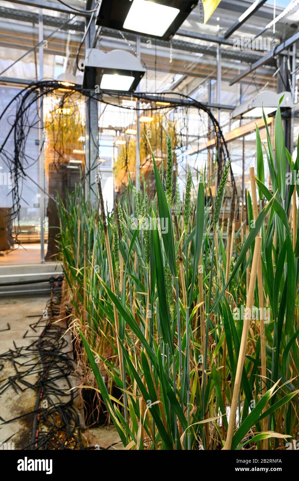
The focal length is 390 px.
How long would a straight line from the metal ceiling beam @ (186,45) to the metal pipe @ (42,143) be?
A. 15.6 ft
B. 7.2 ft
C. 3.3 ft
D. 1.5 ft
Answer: B.
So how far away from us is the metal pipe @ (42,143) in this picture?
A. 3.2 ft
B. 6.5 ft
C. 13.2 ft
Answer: C.
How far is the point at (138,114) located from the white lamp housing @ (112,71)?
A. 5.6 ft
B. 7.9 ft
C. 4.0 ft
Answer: A.
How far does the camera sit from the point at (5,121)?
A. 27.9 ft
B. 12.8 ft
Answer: B.
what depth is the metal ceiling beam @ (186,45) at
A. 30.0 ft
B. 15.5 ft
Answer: B.
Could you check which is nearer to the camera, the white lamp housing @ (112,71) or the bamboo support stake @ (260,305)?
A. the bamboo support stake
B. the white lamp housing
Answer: A.
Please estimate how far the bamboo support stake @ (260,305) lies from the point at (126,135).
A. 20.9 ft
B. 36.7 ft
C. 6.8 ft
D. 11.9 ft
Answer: D.
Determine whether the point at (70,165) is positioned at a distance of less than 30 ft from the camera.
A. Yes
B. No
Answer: A.
